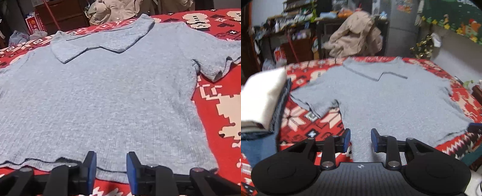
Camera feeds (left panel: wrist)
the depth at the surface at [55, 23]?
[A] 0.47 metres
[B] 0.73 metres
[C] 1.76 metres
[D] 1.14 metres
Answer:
C
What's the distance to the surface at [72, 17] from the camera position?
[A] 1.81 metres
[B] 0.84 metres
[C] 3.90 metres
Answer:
A
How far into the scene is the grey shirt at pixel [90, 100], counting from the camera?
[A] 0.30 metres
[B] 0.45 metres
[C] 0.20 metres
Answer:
A
